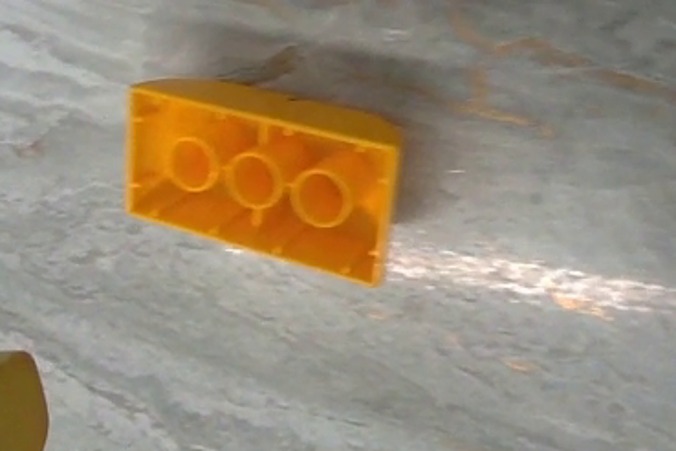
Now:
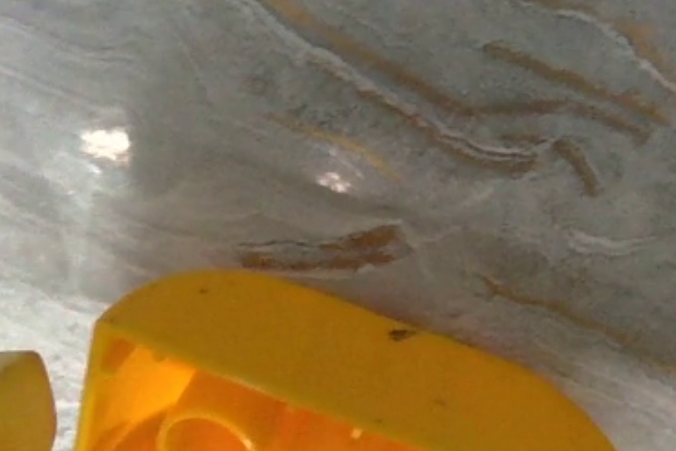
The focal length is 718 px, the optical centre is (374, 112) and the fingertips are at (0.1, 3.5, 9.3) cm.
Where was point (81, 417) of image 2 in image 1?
[128, 149]
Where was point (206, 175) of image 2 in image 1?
[196, 37]
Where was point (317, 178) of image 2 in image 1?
[250, 26]
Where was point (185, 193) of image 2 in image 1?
[188, 50]
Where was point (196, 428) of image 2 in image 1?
[184, 148]
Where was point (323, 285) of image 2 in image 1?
[263, 92]
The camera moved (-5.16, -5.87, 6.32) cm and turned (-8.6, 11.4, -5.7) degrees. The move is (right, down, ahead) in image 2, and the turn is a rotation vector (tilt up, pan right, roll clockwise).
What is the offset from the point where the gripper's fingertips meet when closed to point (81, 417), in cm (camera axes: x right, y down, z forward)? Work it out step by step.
Same point in image 1: (128, 149)
Lens distortion: small
Without the rotation = (128, 149) rotated by (8.6, -11.4, 5.7) degrees = (-45, 4)
Parallax in y = 4 - 417 = -413 px
Pixels from centre = 4 - 112 = -108 px
Depth = (focal length * move down - pixels from centre * move ahead) / parallax = (718 * (-5.87) - (-108) * 6.32) / (-413) = (-4214.66 - (-682.56)) / (-413) = -3532.1 / (-413) = 8.6 cm
Right of the camera = (x - centre x) * depth / focal length = (81 - 374) * 8.6 / 718 = -3.5 cm
Down from the camera = (y - centre y) * depth / focal length = (417 - 112) * 8.6 / 718 = 3.7 cm
Offset = (right, down, depth) - fingertips = (-3.5, 3.7, 8.6) - (0.1, 3.5, 9.3) = (-3.6, 0.2, -0.7) cm
Between the fingers? maybe
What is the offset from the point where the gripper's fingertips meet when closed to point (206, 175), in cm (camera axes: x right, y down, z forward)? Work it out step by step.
Same point in image 1: (196, 37)
Lens distortion: small
Without the rotation = (196, 37) rotated by (8.6, -11.4, 5.7) degrees = (41, -112)
Parallax in y = -112 - 175 = -287 px
Pixels from centre = -112 - 112 = -224 px
Depth = (focal length * move down - pixels from centre * move ahead) / parallax = (718 * (-5.87) - (-224) * 6.32) / (-287) = (-4214.66 - (-1415.68)) / (-287) = -2798.98 / (-287) = 9.8 cm
Right of the camera = (x - centre x) * depth / focal length = (206 - 374) * 9.8 / 718 = -2.3 cm
Down from the camera = (y - centre y) * depth / focal length = (175 - 112) * 9.8 / 718 = 0.9 cm
Offset = (right, down, depth) - fingertips = (-2.3, 0.9, 9.8) - (0.1, 3.5, 9.3) = (-2.4, -2.6, 0.5) cm
Between the fingers? no
